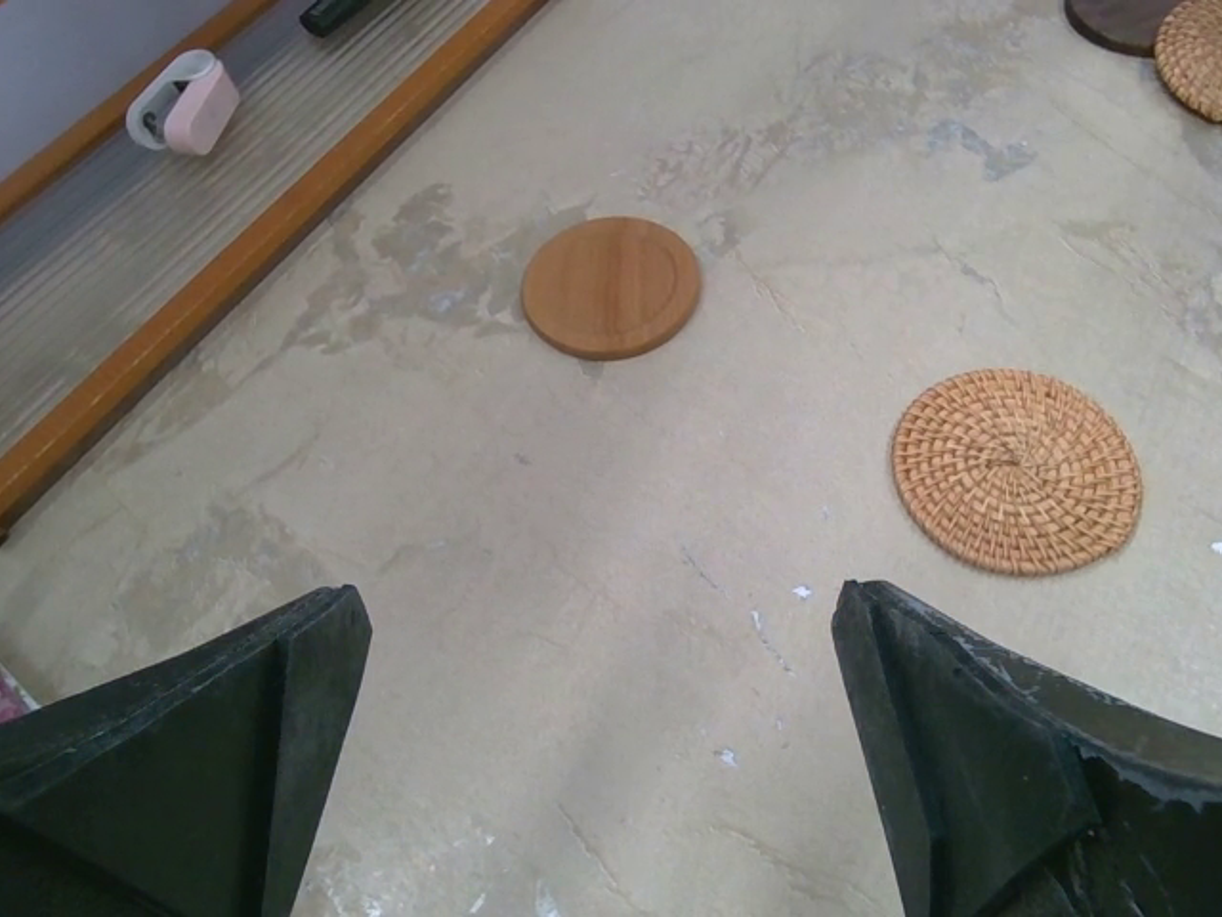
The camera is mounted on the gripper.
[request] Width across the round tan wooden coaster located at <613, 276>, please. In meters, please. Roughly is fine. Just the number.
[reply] 0.09
